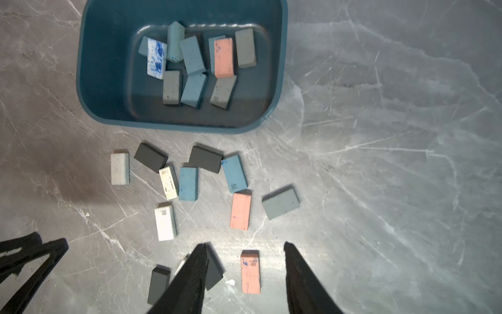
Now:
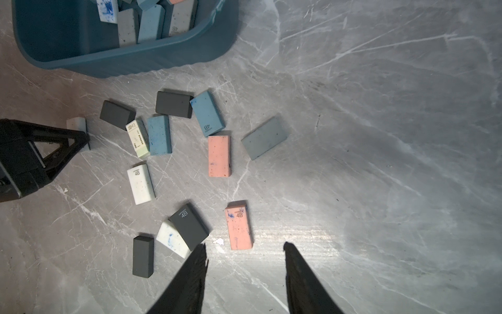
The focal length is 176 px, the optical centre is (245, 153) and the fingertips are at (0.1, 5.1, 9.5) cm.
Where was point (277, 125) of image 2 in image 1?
[294, 195]
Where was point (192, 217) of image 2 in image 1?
[211, 260]
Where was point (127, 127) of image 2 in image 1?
[160, 171]
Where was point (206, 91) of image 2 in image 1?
[236, 155]
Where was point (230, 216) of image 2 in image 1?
[244, 264]
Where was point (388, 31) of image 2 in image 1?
[386, 137]
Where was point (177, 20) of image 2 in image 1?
[218, 91]
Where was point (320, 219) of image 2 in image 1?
[319, 276]
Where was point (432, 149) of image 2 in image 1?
[409, 234]
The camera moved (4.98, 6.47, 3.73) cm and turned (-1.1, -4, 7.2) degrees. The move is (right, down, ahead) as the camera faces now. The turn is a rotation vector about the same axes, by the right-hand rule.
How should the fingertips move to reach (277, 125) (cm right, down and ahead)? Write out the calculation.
Match in image 1: (294, 195)
Lens distortion: small, but non-square pixels can throw off triangulation
Depth ≈ 18.6 cm
Right of the camera ≈ 3.4 cm
Down from the camera ≈ -2.7 cm
Offset = (right, down, depth) − fingertips = (3.4, -2.7, 18.6) − (0.1, 5.1, 9.5) = (3.3, -7.8, 9.1) cm
Between the fingers? no
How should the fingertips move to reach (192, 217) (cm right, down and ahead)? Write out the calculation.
Match in image 1: (211, 260)
Lens distortion: small
Corrected for the turn = (211, 260) rotated by (1.1, 4, -7.2) degrees = (237, 257)
Shift in x = 237 − 192 = 45 px
Pixels from centre = 237 − 245 = -8 px
Depth = (focal length × move right − pixels from centre × move ahead) ÷ shift = (176 × 4.98 − (-8) × 3.73) ÷ 45 = (876.48 − (-29.84)) ÷ 45 = 906.32 ÷ 45 = 20.1 cm
Right of the camera ≈ -6.0 cm
Down from the camera ≈ 6.8 cm
Offset = (right, down, depth) − fingertips = (-6.0, 6.8, 20.1) − (0.1, 5.1, 9.5) = (-6.1, 1.7, 10.6) cm
Between the fingers? no
